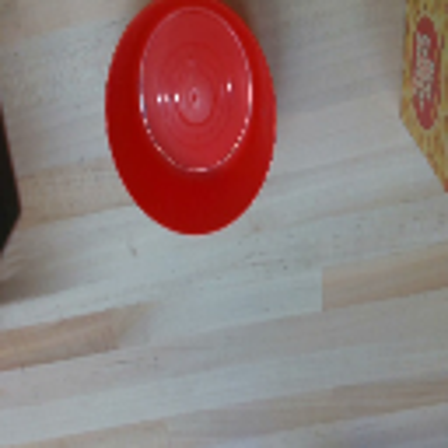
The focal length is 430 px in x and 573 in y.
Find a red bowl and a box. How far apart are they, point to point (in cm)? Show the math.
Red bowl: pixel (190, 96), depth ≈ 35.4 cm
Box: pixel (425, 82), depth ≈ 30.5 cm
Gap in the image plane ≈ 16.8 cm
Depth gap = 35.4 - 30.5 = 4.9 cm
Straight-line distance = √(gap in the image plane² + depth gap²) = √(16.8² + 4.9²) = 17.5 cm
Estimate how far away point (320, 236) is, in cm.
40.0
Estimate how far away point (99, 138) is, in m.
0.371
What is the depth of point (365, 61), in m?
0.345
